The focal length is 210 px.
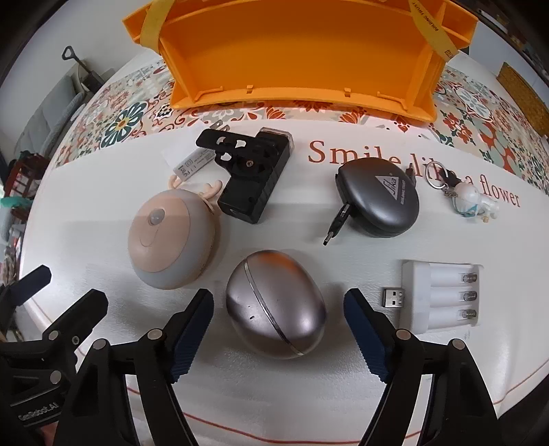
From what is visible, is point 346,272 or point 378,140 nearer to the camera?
point 346,272

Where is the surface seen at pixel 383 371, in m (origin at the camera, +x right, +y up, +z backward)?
(0.041, -0.052, -0.062)

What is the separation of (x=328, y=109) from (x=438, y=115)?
0.478ft

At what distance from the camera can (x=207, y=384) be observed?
11.6 cm

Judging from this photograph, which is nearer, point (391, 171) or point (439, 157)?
point (391, 171)

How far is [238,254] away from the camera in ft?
0.466

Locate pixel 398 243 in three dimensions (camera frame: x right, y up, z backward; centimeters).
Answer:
(8.5, -0.5, -13.2)

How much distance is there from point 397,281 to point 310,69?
0.189 m

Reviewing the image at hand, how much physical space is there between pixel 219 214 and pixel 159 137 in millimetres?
139

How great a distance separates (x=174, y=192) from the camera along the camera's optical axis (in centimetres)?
13.1

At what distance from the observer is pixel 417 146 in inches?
6.11

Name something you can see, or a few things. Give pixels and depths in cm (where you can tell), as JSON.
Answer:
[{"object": "orange organizer", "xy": [302, 58], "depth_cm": 13.5}, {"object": "grey cable case", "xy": [379, 197]}, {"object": "white charger", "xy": [192, 163], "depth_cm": 15.6}, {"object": "black bracket", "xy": [250, 171], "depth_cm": 13.1}, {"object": "silver egg-shaped case", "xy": [274, 303], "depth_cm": 10.1}]

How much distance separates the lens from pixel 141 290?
0.141 m

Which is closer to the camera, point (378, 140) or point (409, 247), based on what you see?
point (409, 247)

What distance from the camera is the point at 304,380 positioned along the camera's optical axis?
11.2cm

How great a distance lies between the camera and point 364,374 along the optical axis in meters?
0.109

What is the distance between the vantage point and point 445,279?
117mm
